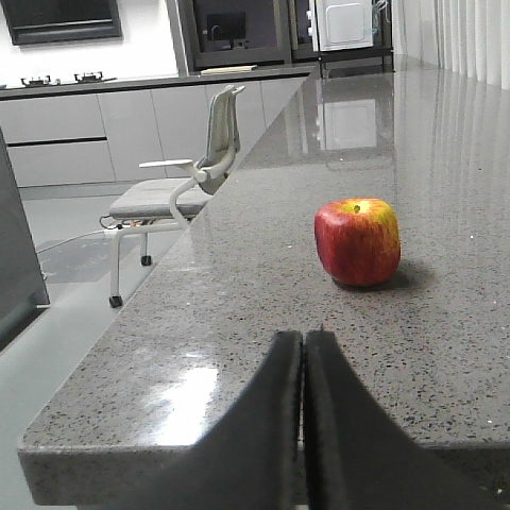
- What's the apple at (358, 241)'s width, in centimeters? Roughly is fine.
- 7 cm
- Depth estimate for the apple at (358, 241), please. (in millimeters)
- 410 mm
